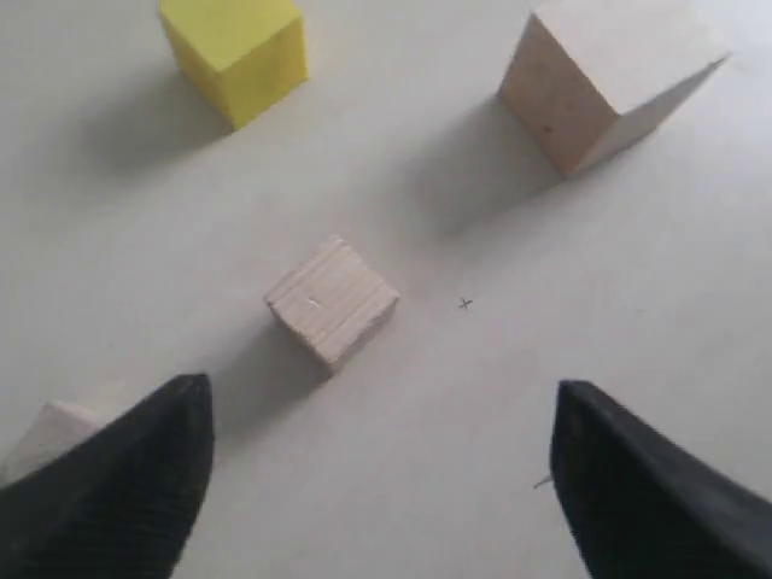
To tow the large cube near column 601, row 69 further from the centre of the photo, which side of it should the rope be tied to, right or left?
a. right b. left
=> a. right
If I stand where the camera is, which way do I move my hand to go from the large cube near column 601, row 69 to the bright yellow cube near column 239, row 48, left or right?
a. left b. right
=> a. left
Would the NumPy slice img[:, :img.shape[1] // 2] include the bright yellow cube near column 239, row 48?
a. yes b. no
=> a. yes
